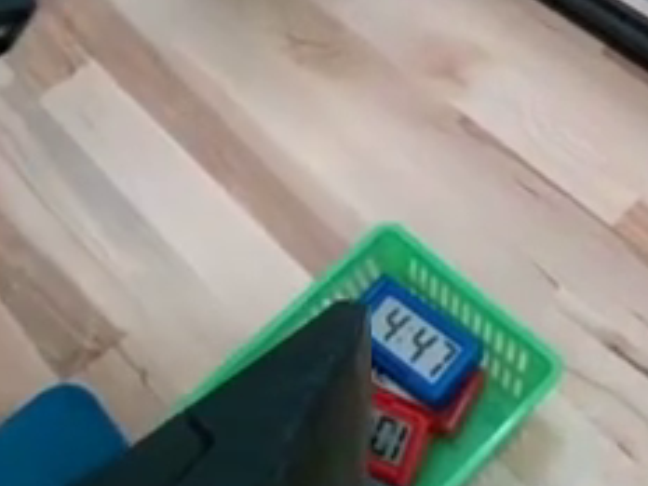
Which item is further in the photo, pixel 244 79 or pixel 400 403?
pixel 244 79

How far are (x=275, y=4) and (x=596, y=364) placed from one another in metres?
0.323

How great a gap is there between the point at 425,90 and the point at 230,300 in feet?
0.562

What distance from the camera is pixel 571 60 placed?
53.5 cm

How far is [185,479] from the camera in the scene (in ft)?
0.221

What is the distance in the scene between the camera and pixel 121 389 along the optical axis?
48.7 cm

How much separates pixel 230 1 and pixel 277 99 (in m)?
0.097

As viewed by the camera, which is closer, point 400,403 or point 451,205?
point 400,403

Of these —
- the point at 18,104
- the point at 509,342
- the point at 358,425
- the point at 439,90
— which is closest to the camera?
the point at 358,425

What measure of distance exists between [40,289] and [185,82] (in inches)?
6.13

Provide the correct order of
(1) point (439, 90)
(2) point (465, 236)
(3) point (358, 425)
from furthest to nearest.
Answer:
(1) point (439, 90) > (2) point (465, 236) > (3) point (358, 425)

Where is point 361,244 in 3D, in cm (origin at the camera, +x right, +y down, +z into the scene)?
(1.9, 0.0, 43.1)

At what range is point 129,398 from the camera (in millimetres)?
484

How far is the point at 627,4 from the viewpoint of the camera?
0.530m

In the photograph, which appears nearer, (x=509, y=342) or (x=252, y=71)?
(x=509, y=342)

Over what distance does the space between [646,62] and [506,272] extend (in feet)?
0.523

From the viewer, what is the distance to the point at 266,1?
0.611 meters

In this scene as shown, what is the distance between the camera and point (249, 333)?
48.8 cm

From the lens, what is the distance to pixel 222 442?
0.073 metres

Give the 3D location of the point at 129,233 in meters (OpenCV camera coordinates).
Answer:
(-0.108, -0.006, 0.537)

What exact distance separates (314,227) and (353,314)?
408mm

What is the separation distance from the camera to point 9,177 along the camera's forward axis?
1.893 feet

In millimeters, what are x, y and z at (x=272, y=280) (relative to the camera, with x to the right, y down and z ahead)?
(-26, 20, 501)
